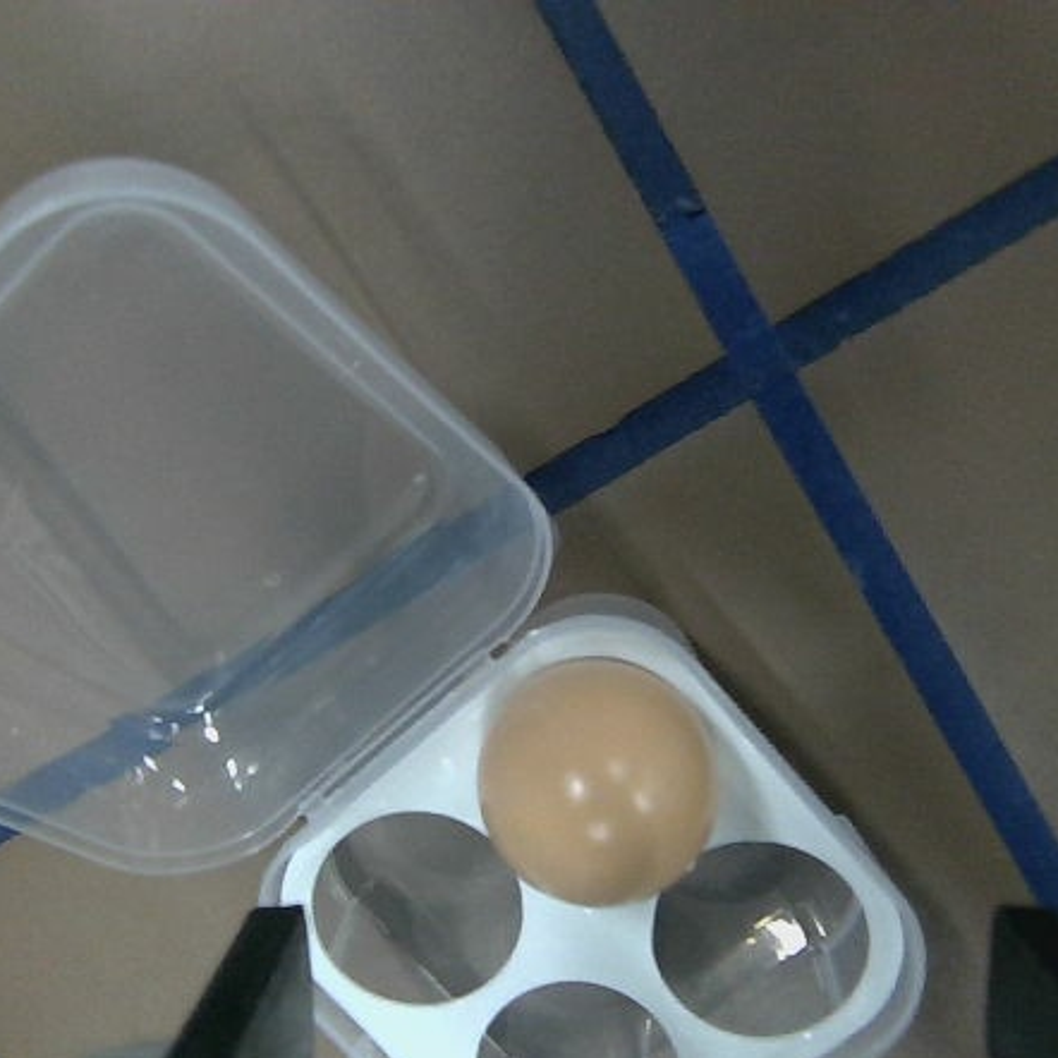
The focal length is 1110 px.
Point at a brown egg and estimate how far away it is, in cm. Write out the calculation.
Position in the image: (599, 800)
Edges: (597, 659), (597, 903)
Size in the image = 903 - 659 = 244 px
True size: about 4.1 cm
Distance from the camera = focal length * true size / size in the image = 1110 * 4.1 / 244 = 18.7 cm
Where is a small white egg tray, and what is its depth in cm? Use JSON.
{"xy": [417, 1052], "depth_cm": 22.0}
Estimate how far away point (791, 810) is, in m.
0.208
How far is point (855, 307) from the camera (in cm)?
21.6
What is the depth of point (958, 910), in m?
0.238
